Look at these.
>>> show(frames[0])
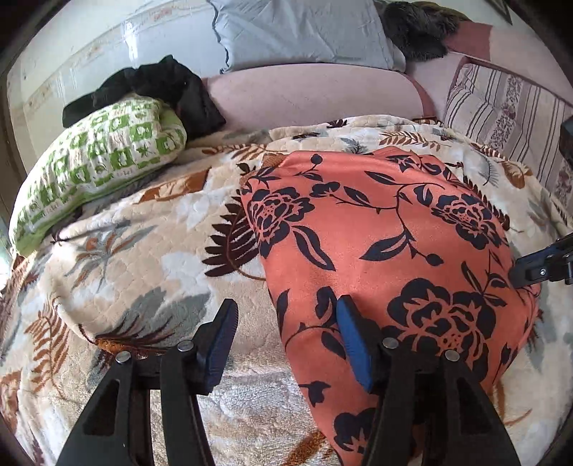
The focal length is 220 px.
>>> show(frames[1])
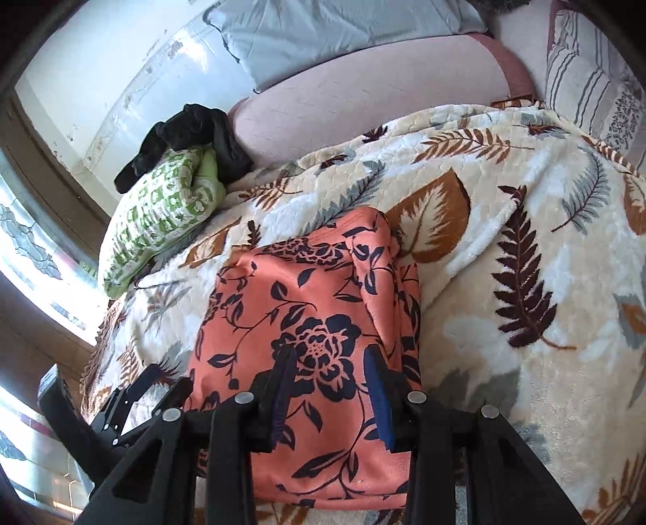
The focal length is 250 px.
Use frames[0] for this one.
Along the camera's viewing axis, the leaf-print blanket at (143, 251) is 8.8 inches out.
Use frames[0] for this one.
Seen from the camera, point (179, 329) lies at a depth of 5.9 inches.
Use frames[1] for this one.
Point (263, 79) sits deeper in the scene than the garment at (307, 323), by 9.7 inches.
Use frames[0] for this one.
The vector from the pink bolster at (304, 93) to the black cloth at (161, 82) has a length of 14.1 inches.
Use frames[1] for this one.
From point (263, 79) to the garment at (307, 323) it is 24.1 inches.
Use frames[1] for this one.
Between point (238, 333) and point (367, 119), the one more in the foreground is point (238, 333).
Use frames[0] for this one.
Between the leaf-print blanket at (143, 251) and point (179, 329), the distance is 5.1 inches.
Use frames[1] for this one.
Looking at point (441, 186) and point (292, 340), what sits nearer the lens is point (292, 340).
